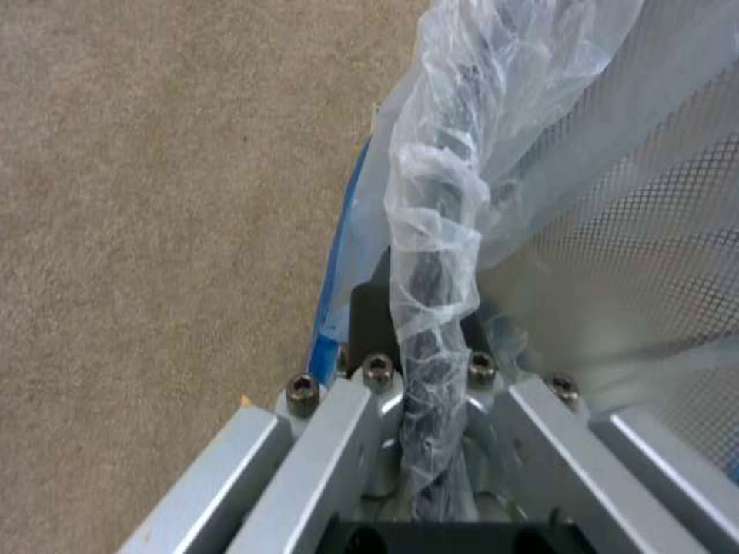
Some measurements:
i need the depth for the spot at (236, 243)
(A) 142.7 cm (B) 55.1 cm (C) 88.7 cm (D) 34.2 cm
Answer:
(D) 34.2 cm
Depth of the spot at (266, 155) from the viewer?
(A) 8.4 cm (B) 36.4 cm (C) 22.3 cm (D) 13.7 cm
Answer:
(B) 36.4 cm
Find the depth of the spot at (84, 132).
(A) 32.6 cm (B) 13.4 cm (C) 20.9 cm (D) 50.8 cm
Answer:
(A) 32.6 cm
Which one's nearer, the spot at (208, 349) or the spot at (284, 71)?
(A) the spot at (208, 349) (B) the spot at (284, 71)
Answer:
(A) the spot at (208, 349)
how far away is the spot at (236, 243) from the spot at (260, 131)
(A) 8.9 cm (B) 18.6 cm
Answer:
(A) 8.9 cm
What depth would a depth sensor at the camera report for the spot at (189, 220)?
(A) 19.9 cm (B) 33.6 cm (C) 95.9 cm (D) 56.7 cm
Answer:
(B) 33.6 cm
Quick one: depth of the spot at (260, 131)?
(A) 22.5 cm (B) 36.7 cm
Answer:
(B) 36.7 cm
